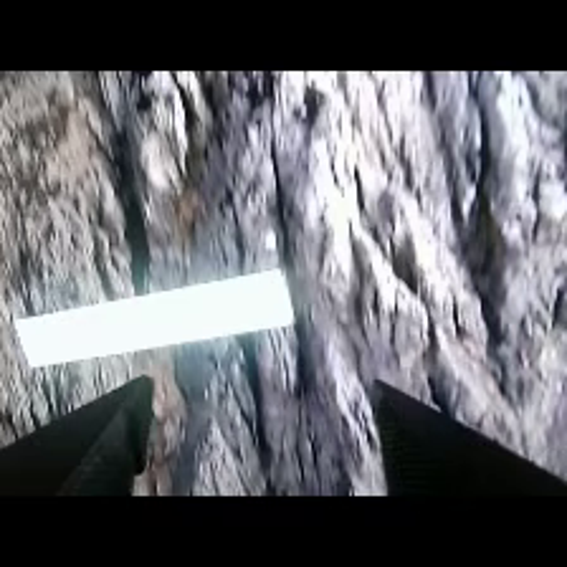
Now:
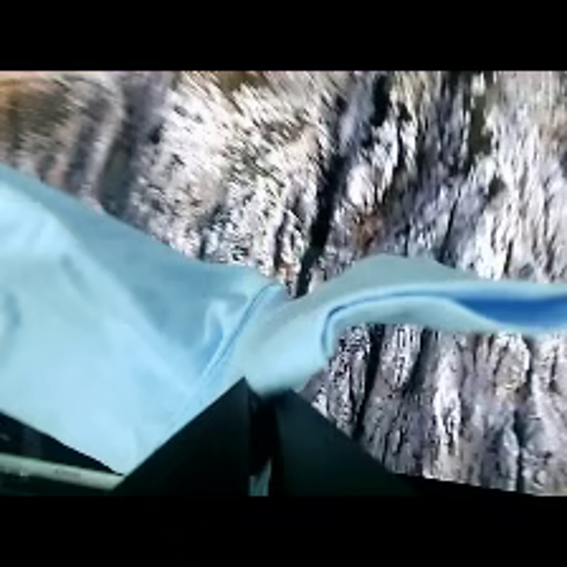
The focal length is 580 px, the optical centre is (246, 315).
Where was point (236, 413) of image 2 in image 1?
on the gripper
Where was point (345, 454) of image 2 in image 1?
on the gripper
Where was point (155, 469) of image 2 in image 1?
on the gripper
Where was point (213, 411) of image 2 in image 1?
on the gripper
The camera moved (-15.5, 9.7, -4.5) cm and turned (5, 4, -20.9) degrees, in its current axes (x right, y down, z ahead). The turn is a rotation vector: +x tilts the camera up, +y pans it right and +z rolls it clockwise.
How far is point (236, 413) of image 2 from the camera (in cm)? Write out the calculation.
In image 1: it moves with the camera, so can't triangulate
Estimated depth ~ 13.6 cm
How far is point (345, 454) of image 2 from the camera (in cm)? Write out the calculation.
In image 1: it moves with the camera, so can't triangulate
Estimated depth ~ 11.5 cm
